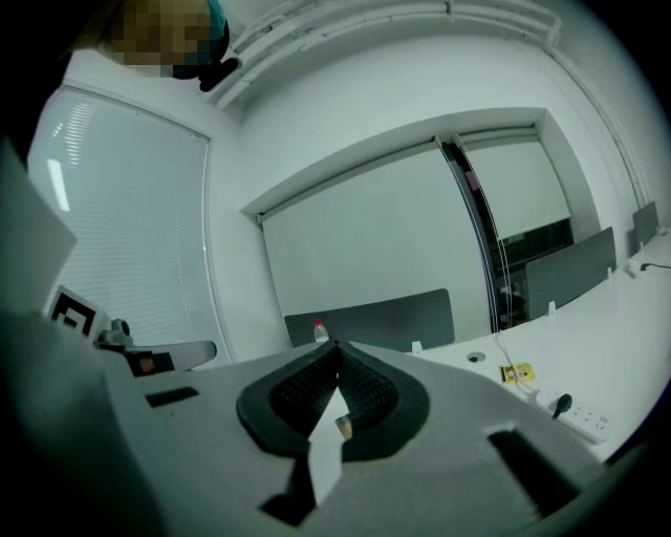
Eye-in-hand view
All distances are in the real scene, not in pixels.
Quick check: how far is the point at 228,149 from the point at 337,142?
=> It's about 96.2 cm.
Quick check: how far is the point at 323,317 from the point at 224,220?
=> It's about 86.8 cm.
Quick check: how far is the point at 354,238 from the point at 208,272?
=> It's about 84.8 cm.
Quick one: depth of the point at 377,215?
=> The camera is 79.5 cm from the point at 377,215.
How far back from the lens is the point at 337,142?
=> Close to 71.4 cm.
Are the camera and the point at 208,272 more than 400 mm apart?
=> Yep
